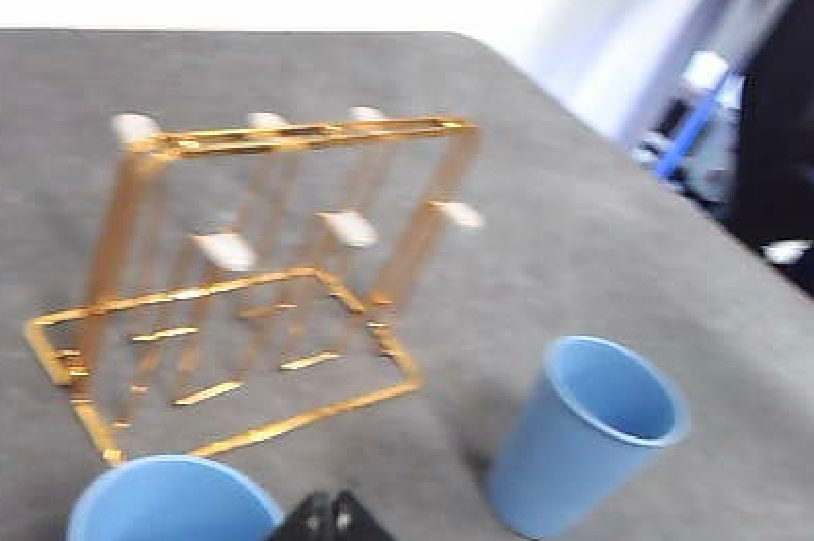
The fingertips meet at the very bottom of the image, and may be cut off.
The axial distance from the jaws to the cup at pixel column 562, row 427 is 330 millimeters.
With respect to the fingers, the cup at pixel column 562, row 427 is located on the right.
